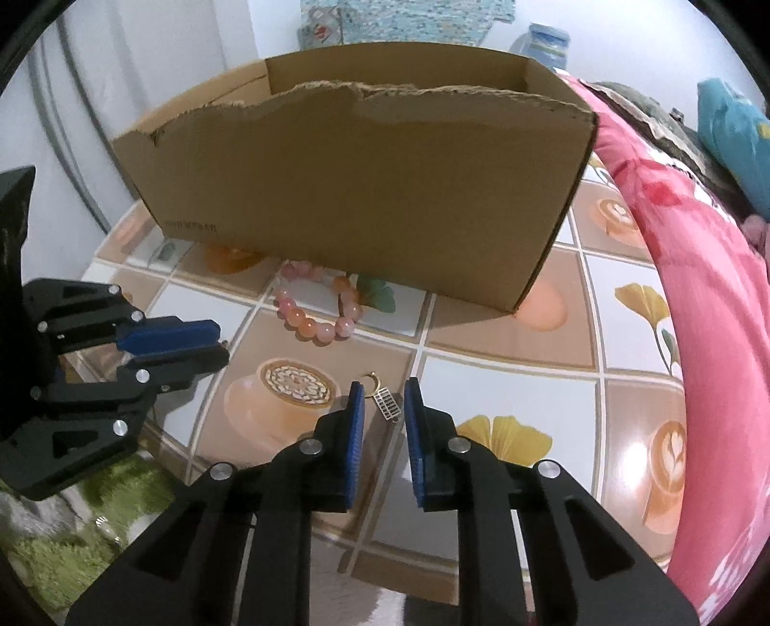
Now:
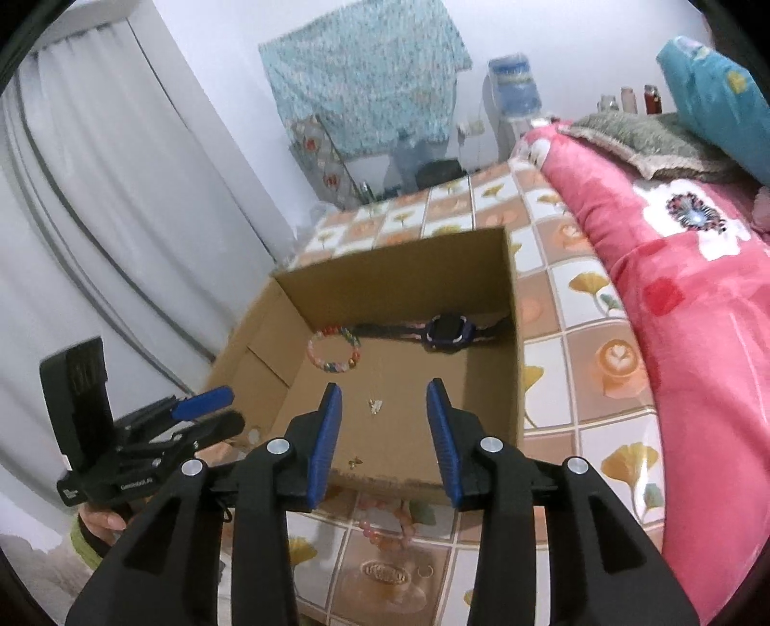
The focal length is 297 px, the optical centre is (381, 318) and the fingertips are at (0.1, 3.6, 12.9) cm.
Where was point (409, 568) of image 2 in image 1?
[340, 378]
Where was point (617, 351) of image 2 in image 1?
[618, 209]
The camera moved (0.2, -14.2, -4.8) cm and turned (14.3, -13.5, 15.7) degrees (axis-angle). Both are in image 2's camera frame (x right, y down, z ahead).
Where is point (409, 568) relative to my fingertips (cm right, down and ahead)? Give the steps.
Same point in image 1: (340, 378)
Lens distortion: too large to triangulate
Estimated depth ~ 17.6 cm
Right of the camera ~ 2.3 cm
Down from the camera ~ 20.4 cm
Offset = (right, down, depth) - fingertips = (2.3, 20.4, 17.6) - (0.1, 3.6, 12.9) = (2.2, 16.8, 4.7) cm
Between the fingers? no
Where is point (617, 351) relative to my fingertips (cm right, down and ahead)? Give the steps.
Same point in image 1: (618, 209)
Lens distortion: too large to triangulate
Estimated depth ~ 20.7 cm
Right of the camera ~ 21.6 cm
Down from the camera ~ 3.1 cm
Offset = (right, down, depth) - fingertips = (21.6, 3.1, 20.7) - (0.1, 3.6, 12.9) = (21.5, -0.5, 7.8) cm
Between the fingers? no
